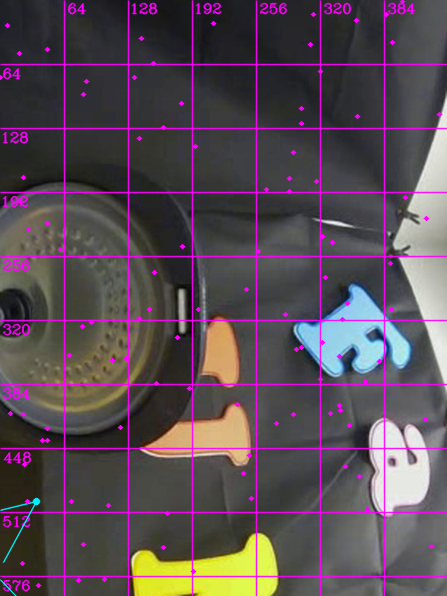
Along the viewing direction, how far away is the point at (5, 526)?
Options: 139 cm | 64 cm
64 cm
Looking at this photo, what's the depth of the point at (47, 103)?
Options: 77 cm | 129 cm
77 cm
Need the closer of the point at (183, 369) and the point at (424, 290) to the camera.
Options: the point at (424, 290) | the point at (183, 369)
the point at (183, 369)
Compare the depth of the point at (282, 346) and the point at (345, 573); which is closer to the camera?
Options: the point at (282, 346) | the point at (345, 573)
the point at (345, 573)
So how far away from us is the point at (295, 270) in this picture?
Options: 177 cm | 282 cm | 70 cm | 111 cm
111 cm
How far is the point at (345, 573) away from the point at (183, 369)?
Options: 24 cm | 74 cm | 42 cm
74 cm
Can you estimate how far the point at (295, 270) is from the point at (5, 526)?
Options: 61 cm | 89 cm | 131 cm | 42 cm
89 cm
